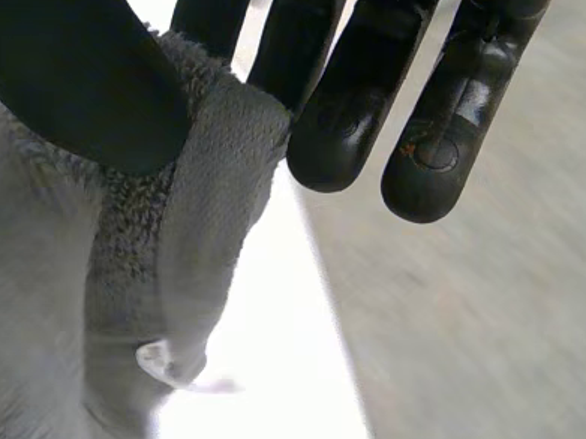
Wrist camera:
Identify whichever of the spot at (x=321, y=318) and the spot at (x=328, y=435) lies farther from the camera.
spot at (x=321, y=318)
If I drew a straight line from the spot at (x=375, y=334) to the spot at (x=352, y=231), how long would it be (mm)? Just the number.
134
Depth of the spot at (x=375, y=334) from the viewer (mm)? Just the number.
669
What's the distance from my viewpoint to the spot at (x=466, y=391) (mm)? Just the number.
603
distance camera the spot at (x=352, y=231)
Report lengths in mm. Just the number.
739
If you measured straight from the spot at (x=466, y=387) to the spot at (x=466, y=391) with a ruler, what would you get (mm)? Just the number.
4
